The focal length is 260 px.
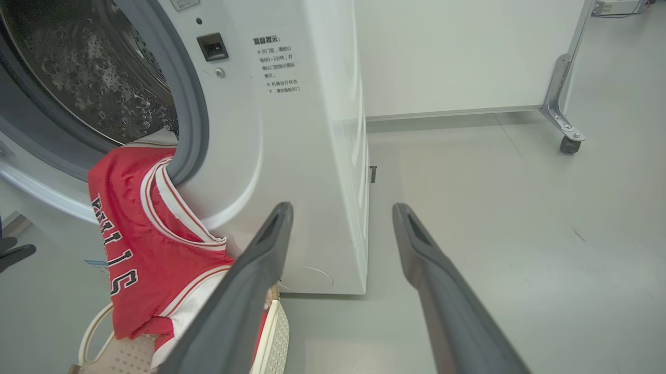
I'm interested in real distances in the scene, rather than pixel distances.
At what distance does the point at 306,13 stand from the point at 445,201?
583 mm

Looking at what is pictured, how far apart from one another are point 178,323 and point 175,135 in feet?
0.992

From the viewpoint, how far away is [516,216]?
58.0cm

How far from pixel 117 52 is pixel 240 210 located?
47.8 cm

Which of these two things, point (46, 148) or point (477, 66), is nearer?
point (46, 148)

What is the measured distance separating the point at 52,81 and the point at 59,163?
15.0 centimetres

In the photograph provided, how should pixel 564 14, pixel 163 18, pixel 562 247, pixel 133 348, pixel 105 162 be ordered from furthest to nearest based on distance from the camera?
pixel 564 14, pixel 562 247, pixel 133 348, pixel 105 162, pixel 163 18

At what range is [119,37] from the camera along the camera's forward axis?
496 mm

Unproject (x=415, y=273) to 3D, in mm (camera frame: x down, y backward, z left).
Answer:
(23, -84, -28)

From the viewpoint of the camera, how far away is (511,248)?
52.4 cm

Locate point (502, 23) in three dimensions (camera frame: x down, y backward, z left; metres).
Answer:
(-0.486, -0.650, -0.456)

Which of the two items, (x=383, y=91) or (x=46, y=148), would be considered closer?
(x=46, y=148)

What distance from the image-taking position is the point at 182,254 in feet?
1.214

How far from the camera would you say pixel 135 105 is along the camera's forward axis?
1.752 feet

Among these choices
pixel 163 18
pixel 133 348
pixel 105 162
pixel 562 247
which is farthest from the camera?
pixel 562 247

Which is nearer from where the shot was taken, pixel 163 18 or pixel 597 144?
pixel 163 18

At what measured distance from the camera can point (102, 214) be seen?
329mm

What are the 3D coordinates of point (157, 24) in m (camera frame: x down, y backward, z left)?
(-0.150, -0.203, 0.142)

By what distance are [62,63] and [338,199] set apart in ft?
1.721

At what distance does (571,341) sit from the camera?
0.381 m

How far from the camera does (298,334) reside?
1.550 feet

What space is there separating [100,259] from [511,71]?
112.0 cm

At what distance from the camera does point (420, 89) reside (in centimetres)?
79.3
